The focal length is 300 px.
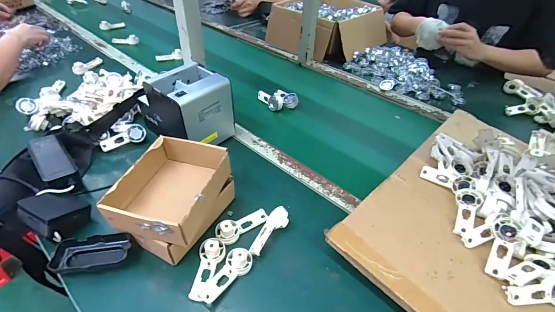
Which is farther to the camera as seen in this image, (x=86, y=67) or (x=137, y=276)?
(x=86, y=67)

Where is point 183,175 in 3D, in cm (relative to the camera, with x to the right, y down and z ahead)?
(-17.0, 3.6, 53.7)

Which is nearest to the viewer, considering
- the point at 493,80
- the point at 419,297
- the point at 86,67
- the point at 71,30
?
the point at 419,297

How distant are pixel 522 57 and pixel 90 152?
1.264 metres

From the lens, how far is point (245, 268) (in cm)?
45.3

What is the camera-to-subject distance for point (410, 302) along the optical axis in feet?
1.282

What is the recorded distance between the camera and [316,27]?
0.982m

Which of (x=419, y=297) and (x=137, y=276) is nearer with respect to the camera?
(x=419, y=297)

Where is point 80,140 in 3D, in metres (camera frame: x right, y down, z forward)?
(-0.417, -0.033, 0.630)

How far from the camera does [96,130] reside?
2.120ft

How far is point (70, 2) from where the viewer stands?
1.533 m

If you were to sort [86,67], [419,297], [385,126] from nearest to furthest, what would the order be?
[419,297] → [385,126] → [86,67]

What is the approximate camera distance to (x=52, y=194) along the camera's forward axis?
1.690ft

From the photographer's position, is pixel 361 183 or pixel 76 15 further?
pixel 76 15

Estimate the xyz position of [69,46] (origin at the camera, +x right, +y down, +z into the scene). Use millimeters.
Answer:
(-759, -399, 1084)

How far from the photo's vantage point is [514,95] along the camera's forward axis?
0.927m

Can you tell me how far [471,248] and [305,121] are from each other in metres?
0.483

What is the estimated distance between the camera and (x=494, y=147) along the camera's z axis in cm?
58.9

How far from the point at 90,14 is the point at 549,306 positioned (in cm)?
198.0

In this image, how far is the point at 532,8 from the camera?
0.910 meters

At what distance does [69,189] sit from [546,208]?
31.10 inches

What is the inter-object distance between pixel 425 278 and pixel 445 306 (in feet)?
0.134

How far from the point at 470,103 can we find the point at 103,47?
1289 mm
